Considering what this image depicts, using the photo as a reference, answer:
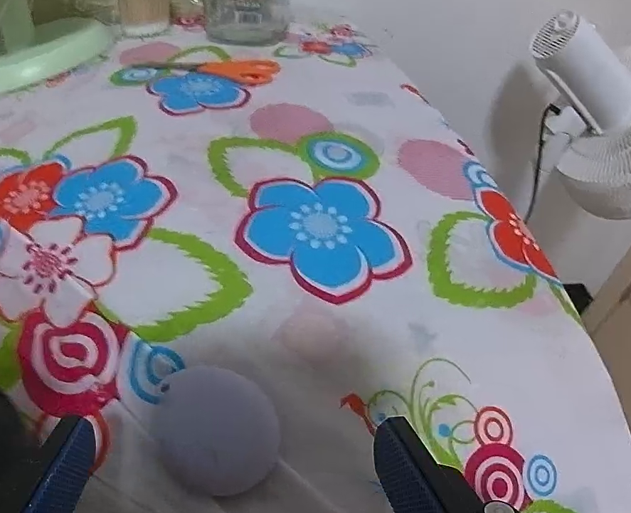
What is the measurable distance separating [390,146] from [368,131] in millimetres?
19

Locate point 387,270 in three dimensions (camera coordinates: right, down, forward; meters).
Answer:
(0.032, 0.006, 0.194)

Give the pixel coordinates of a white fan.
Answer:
(622, 119)

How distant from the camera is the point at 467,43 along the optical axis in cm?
56.8

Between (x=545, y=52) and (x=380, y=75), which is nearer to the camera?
(x=380, y=75)

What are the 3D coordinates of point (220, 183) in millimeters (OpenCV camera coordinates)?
(-49, -39, 224)

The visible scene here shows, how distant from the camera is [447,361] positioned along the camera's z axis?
16.5cm

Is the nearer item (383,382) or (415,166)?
(383,382)

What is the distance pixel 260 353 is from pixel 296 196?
0.306 feet

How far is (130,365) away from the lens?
0.145 m

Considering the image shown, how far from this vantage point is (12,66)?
1.006 ft

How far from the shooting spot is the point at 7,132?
0.836 feet

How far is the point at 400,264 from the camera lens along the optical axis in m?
0.198

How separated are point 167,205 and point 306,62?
0.219 m

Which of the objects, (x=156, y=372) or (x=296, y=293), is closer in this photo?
(x=156, y=372)

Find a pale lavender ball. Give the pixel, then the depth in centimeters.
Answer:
(215, 430), 13.2 centimeters

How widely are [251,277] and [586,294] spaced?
1.284 meters

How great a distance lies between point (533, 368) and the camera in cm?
16.8

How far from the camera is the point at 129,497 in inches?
4.41
